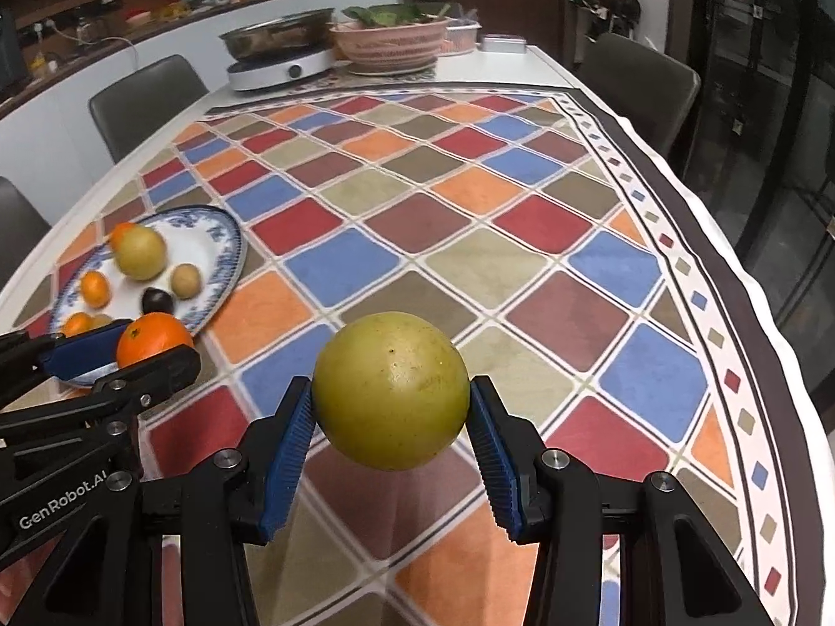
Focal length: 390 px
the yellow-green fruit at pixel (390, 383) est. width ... 4cm
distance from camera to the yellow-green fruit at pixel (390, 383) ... 10cm
